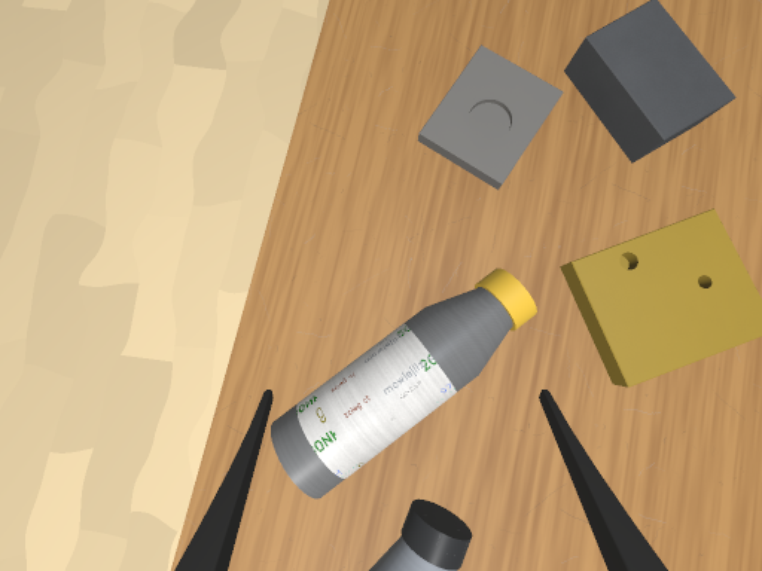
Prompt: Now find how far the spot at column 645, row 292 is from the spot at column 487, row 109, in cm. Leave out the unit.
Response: 13

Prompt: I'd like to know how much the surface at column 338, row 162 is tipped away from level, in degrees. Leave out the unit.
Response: 0

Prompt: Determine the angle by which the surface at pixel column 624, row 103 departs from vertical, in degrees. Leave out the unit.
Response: 1

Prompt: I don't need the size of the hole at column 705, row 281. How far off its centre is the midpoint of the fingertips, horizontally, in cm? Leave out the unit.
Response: 17

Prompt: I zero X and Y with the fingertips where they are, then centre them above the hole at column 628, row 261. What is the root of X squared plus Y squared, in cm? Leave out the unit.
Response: 13

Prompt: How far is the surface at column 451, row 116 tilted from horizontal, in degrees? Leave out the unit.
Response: 0

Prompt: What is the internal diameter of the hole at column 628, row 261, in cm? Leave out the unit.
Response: 1

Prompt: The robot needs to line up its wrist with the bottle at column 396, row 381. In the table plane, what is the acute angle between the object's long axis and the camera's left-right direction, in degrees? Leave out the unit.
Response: 37

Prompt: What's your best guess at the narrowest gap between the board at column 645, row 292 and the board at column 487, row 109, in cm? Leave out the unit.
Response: 6

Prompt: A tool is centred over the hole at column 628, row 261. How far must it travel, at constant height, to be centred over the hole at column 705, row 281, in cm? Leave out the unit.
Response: 4

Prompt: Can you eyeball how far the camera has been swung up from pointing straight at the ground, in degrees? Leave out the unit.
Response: 8

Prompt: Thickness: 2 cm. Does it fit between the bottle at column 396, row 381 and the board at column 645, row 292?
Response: Yes.

